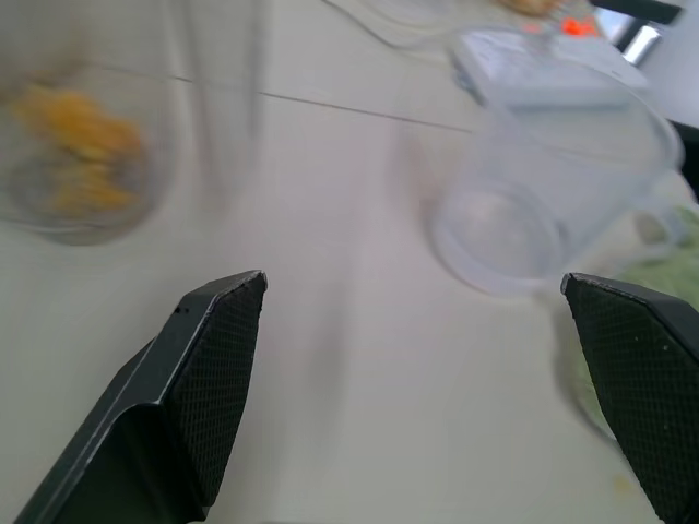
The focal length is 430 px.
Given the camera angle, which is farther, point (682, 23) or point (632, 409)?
point (682, 23)

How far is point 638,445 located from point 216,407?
71mm

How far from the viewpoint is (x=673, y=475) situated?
65 millimetres

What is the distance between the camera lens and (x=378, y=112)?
36.8 centimetres

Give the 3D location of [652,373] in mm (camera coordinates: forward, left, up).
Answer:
(69, -50, -18)

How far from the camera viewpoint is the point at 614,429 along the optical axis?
0.264 feet

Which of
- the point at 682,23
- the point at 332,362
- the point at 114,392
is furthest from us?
the point at 682,23

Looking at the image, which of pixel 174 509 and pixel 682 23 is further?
pixel 682 23

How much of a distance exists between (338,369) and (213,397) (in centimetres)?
16.2

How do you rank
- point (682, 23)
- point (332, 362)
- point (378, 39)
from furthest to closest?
point (682, 23)
point (378, 39)
point (332, 362)

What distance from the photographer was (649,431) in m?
0.069

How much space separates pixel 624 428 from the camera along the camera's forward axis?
0.077 metres

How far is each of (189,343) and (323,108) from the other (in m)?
0.322

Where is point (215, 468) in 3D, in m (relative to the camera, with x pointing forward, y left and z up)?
(0.069, 0.021, -0.033)

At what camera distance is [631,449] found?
0.074 meters

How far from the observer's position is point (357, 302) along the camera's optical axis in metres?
0.253

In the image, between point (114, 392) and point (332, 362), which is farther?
point (332, 362)

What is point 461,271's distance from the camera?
0.280 metres

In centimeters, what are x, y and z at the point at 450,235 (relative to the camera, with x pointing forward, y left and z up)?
(29.1, -7.1, 1.9)

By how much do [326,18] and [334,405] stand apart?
1.291ft

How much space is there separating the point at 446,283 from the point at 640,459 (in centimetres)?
20.4

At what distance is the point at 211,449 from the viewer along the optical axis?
2.67 inches
